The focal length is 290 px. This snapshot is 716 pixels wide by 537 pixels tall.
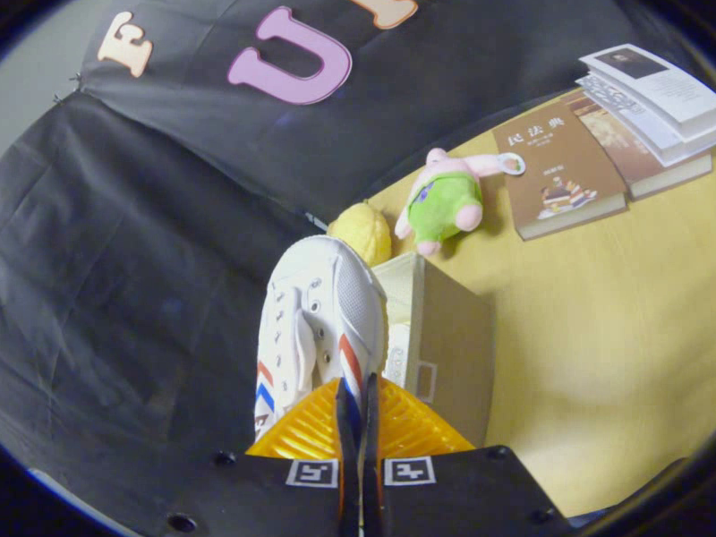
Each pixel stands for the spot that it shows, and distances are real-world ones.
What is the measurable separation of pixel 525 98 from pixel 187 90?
0.986 meters

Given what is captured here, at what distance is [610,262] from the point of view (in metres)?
0.261

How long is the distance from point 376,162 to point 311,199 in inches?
11.49

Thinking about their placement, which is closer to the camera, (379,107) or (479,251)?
(479,251)

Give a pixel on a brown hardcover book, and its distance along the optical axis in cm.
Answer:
(560, 172), 33.1 cm

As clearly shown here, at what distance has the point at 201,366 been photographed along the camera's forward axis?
0.676m

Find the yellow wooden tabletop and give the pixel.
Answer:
[629,317]

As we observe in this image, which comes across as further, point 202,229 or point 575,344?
point 202,229

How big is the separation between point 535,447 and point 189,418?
2.546ft

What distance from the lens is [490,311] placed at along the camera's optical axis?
1.155 feet

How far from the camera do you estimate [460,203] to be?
40.0cm

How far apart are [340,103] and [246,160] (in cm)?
39.6

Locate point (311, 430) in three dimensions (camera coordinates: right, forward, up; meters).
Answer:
(-0.017, 0.089, -0.067)

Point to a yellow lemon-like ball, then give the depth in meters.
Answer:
[362,233], 0.597 meters

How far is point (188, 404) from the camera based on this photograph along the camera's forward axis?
1.985 ft

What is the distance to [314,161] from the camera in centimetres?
87.4

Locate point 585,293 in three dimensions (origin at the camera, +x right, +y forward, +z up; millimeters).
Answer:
(275, 276, -35)

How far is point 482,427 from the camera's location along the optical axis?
0.272 metres

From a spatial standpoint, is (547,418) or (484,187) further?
(484,187)

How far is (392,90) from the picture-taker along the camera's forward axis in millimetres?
634
